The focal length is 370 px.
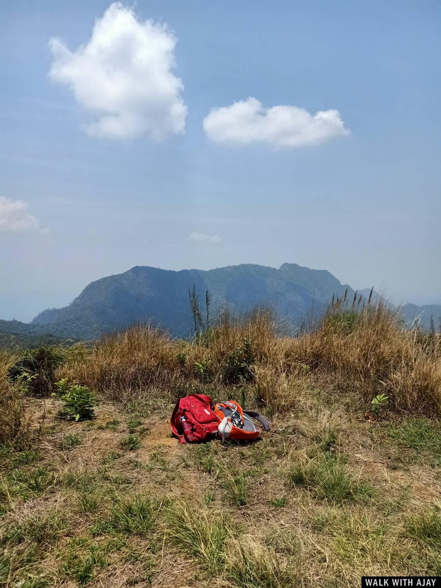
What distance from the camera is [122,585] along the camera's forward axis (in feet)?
6.89

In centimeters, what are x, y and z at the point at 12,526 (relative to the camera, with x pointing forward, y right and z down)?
(254, -141, 158)

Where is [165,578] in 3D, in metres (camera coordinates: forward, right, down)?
(2.14, -0.31, 1.63)

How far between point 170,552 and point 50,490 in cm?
128

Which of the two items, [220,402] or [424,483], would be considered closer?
[424,483]

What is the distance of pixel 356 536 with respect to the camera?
2.38 m

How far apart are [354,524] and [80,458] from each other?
254cm

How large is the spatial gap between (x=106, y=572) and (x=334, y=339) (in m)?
5.37

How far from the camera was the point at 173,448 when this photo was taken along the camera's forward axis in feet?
12.9

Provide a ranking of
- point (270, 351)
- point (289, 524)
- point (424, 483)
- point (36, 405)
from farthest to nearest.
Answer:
point (270, 351) → point (36, 405) → point (424, 483) → point (289, 524)

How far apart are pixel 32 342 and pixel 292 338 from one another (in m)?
5.08

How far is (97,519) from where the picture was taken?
2643mm

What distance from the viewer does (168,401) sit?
549cm

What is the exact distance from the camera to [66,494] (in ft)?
9.60

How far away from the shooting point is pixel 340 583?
6.77ft

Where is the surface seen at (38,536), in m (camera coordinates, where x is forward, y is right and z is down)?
(2.43, -1.19, 1.58)

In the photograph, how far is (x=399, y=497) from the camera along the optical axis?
9.68 feet

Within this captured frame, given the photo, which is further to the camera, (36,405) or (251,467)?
(36,405)

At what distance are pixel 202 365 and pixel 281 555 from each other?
4236 millimetres

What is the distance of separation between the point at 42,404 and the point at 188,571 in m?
4.07

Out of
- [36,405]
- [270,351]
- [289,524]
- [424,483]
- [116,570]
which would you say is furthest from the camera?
[270,351]

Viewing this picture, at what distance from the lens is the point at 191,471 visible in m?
3.42
